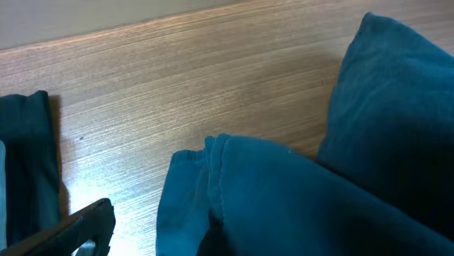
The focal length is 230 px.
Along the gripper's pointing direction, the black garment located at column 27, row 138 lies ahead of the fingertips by 16 cm.
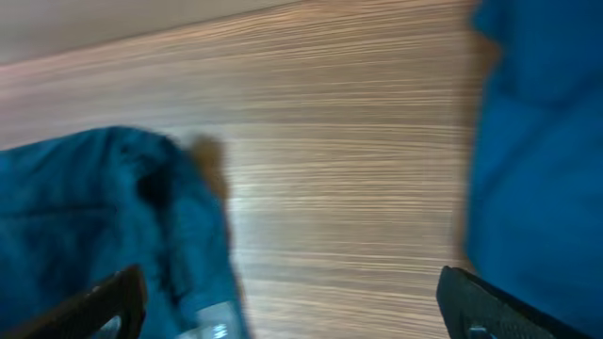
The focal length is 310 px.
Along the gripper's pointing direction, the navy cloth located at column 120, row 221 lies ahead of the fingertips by 16 cm.
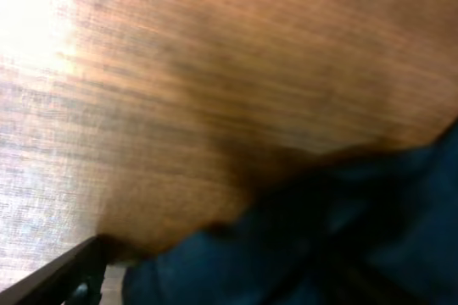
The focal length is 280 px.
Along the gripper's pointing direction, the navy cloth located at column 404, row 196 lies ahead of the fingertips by 2 cm.
